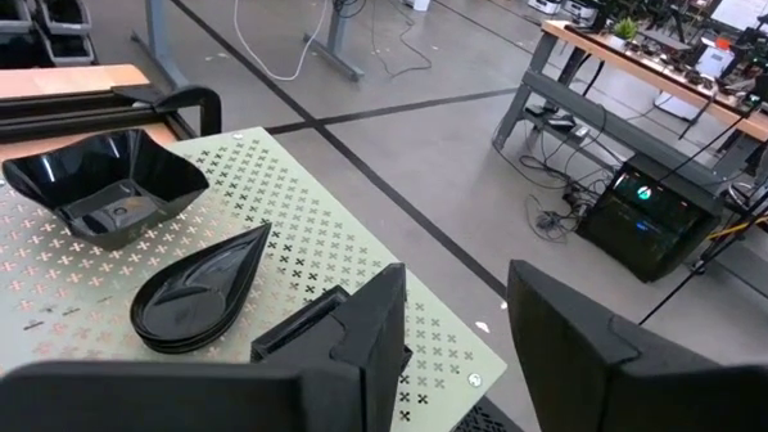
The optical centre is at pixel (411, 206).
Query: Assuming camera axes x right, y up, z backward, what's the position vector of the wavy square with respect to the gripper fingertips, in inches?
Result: (-9.1, 1.1, -7.3)
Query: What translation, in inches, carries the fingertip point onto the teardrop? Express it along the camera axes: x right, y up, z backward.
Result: (-5.3, -1.1, -5.1)
